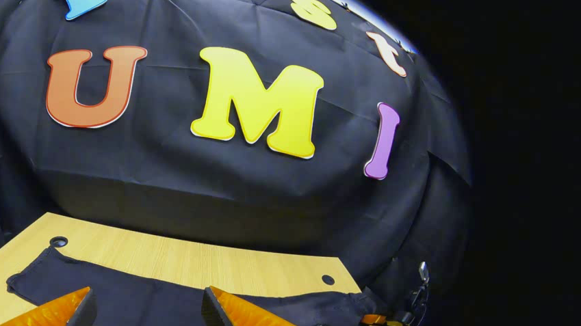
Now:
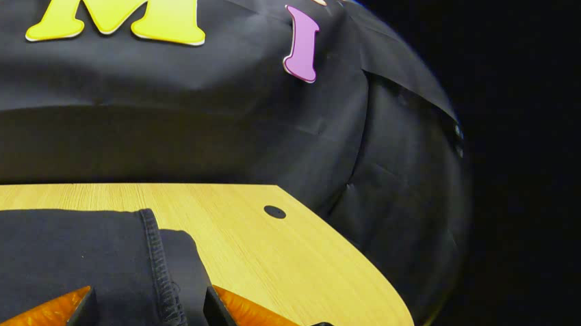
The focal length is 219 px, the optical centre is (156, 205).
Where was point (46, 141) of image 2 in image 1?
[197, 215]
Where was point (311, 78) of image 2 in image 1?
[382, 176]
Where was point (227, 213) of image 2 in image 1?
[298, 279]
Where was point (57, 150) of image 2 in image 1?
[203, 222]
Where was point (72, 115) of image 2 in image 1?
[220, 202]
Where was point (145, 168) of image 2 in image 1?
[255, 240]
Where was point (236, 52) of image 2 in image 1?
[332, 162]
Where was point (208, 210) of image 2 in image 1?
[287, 276]
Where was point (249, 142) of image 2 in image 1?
[326, 228]
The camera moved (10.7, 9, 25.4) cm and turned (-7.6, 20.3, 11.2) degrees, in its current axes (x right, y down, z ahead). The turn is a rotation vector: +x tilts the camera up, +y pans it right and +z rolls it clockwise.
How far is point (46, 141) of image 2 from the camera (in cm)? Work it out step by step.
Same point in image 1: (197, 215)
Lens distortion: too large to triangulate
Depth ≈ 37.5 cm
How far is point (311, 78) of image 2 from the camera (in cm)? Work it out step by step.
Same point in image 1: (382, 176)
Lens distortion: too large to triangulate
Depth ≈ 39.9 cm
